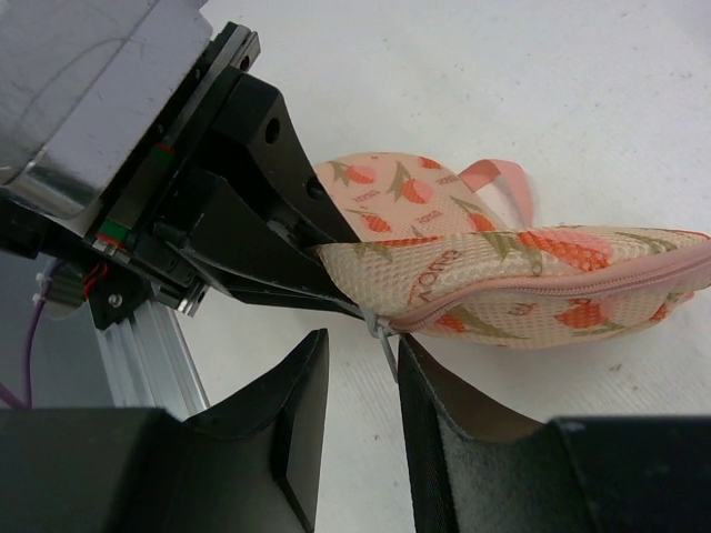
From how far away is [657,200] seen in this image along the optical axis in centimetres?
28.3

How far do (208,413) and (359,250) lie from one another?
0.083m

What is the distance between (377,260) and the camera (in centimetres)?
14.3

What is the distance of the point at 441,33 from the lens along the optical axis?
397 mm

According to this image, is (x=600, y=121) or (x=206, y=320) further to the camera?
(x=206, y=320)

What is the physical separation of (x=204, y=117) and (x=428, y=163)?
0.235m

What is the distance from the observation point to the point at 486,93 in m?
0.359

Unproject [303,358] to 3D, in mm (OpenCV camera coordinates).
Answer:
(-16, 22, 112)

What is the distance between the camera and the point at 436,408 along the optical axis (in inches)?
3.21

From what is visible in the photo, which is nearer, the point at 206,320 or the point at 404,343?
the point at 404,343

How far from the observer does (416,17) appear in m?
0.417

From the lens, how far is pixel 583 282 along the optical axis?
0.128 metres

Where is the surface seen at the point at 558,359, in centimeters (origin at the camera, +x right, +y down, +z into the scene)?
(12.3, 5.4, 27.6)

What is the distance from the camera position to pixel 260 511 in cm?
6.3

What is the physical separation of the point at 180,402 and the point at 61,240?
0.665 feet

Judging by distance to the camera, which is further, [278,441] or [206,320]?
[206,320]

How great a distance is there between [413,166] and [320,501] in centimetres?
24.8

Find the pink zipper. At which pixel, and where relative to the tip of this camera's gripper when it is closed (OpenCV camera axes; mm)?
[556,287], offset (58, -14, -21)

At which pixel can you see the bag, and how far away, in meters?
[533, 261], 0.130 meters
